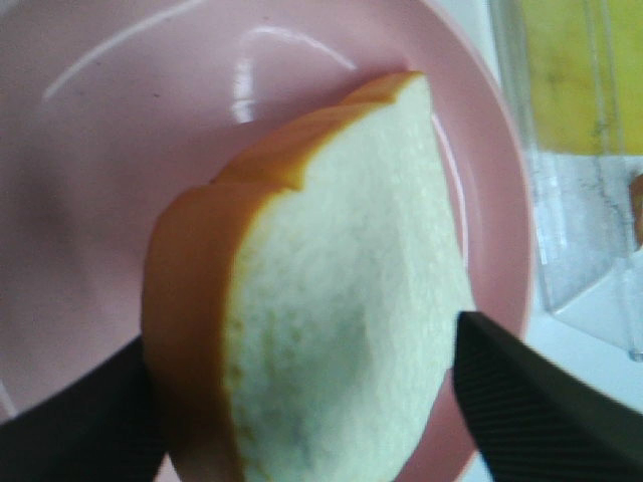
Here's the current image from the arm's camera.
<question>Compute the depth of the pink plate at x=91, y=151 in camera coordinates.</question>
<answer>Approximately 13.6 centimetres</answer>
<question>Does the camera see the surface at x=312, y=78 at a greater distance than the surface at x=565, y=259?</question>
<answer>No</answer>
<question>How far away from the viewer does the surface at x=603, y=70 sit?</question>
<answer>Approximately 18.9 centimetres</answer>
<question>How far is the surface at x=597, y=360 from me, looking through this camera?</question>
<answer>Approximately 30.0 centimetres</answer>
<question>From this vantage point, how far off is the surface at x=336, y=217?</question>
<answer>Approximately 9.7 centimetres</answer>
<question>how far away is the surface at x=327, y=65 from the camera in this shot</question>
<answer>Approximately 17.2 centimetres</answer>
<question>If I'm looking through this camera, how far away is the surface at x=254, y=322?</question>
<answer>Approximately 7.5 centimetres</answer>
